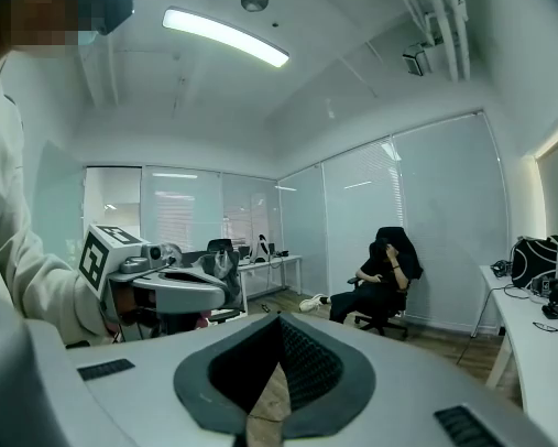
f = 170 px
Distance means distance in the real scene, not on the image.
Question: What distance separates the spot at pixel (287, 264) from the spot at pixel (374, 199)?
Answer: 2.01 m

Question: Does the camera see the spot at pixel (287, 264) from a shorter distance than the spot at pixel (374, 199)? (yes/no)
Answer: no

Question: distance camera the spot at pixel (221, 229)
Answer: 2.62 m

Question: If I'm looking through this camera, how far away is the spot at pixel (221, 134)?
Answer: 2.65 m

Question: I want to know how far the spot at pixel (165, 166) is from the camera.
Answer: 2.10 m

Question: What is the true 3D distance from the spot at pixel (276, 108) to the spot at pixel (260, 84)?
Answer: 0.73 m

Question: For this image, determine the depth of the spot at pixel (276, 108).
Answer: 2.97 m

